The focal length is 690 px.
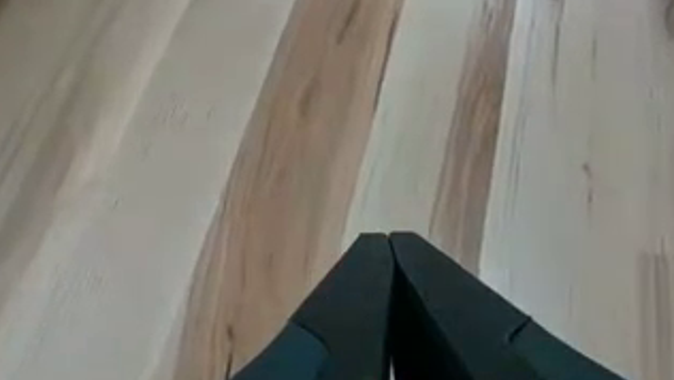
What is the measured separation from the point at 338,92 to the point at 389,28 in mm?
37

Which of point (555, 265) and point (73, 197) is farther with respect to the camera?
point (73, 197)

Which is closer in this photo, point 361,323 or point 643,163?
point 361,323

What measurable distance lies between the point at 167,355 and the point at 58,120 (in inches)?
4.02

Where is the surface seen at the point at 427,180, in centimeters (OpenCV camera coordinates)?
(3.1, -0.4, 23.4)

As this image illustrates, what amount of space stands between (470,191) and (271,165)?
68 mm

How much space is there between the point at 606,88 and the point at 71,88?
0.20 meters

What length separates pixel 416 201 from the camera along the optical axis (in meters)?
0.23

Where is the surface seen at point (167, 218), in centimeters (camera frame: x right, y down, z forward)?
(-5.7, 0.9, 23.2)

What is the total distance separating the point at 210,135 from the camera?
24.8cm

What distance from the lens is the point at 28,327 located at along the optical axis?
8.49 inches

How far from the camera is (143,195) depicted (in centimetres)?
23.7

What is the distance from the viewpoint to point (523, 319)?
7.6 cm

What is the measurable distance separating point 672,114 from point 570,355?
20.3 centimetres

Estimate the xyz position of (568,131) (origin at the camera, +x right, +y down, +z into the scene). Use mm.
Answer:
(81, -21, 241)

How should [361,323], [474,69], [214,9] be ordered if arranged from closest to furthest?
[361,323]
[474,69]
[214,9]

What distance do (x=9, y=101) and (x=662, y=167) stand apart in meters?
0.24

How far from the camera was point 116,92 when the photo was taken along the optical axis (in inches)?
10.24

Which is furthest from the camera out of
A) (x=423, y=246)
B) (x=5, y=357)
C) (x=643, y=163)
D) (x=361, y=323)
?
(x=643, y=163)

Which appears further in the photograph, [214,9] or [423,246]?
[214,9]

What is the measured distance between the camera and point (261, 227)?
229 millimetres

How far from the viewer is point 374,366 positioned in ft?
0.21

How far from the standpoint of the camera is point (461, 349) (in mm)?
69
